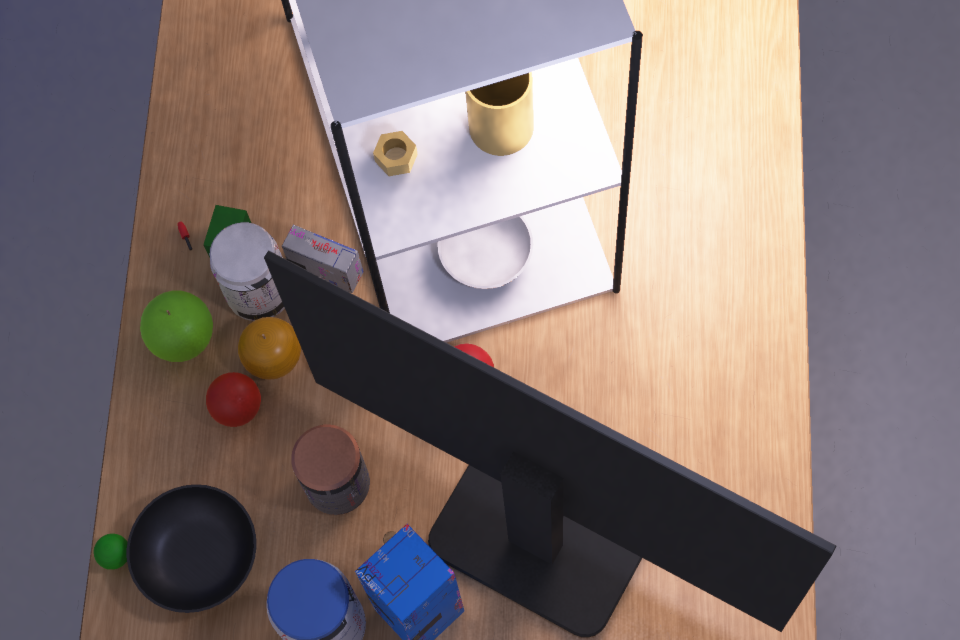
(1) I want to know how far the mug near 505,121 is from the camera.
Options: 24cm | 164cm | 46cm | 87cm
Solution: 164cm
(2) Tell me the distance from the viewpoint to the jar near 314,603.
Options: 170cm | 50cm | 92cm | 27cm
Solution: 170cm
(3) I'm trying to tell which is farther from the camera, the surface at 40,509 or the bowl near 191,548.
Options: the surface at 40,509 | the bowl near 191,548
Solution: the surface at 40,509
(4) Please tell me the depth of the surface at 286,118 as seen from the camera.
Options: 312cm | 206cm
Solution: 206cm
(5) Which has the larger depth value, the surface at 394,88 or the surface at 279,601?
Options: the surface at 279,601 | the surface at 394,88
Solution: the surface at 279,601
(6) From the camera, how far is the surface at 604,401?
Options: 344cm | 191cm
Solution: 191cm
